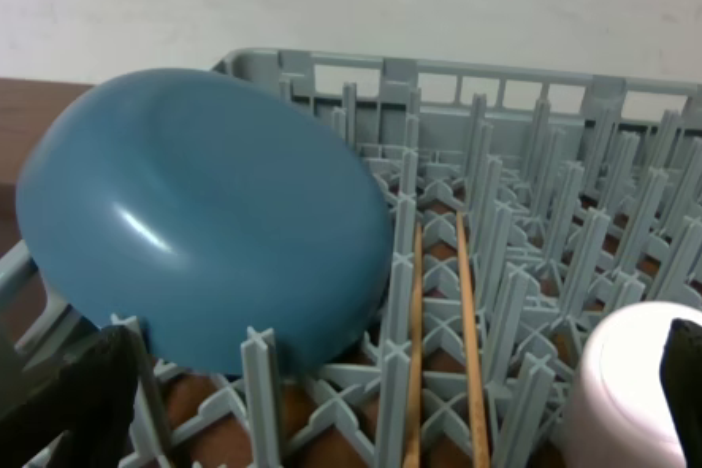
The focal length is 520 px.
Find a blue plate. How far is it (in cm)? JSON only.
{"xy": [206, 224], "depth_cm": 21.6}
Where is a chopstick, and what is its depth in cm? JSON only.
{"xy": [477, 418], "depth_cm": 25.2}
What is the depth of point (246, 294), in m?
0.21
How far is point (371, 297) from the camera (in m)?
0.27
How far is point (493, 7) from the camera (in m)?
0.56
